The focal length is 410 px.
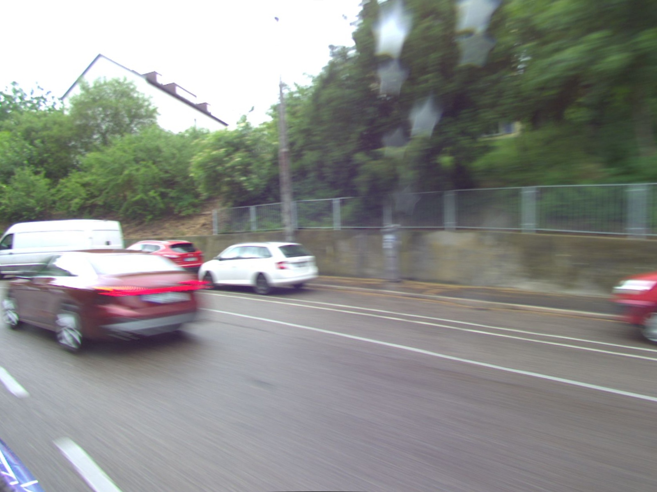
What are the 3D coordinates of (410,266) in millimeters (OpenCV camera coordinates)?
(2587, 633, 13065)

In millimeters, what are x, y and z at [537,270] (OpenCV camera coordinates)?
(5241, 599, 10386)

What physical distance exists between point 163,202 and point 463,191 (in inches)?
666

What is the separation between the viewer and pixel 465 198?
13.8 m

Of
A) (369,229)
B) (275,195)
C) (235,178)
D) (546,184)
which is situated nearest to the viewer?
(546,184)

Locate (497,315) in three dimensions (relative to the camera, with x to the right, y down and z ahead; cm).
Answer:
(323, 129, 792)

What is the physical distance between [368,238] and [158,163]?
15261 mm

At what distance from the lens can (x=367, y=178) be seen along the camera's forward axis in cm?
1275

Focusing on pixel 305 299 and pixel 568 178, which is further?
pixel 568 178

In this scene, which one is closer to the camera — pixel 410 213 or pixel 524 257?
pixel 524 257

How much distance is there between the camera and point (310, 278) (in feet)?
38.7

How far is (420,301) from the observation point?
9951 millimetres

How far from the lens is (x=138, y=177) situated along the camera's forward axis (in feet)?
73.9

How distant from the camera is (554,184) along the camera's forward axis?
33.9 feet

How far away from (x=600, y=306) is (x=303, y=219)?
38.7ft

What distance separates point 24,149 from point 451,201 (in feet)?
91.2

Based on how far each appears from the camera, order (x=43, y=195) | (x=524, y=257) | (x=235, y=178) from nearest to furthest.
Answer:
1. (x=524, y=257)
2. (x=235, y=178)
3. (x=43, y=195)

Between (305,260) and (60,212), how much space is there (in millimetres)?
23549

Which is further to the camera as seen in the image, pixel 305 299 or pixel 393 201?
pixel 393 201

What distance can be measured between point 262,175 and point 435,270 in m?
9.75

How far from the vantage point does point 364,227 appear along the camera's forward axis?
48.3 feet

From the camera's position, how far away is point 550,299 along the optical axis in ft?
29.2

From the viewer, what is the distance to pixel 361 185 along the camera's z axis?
514 inches
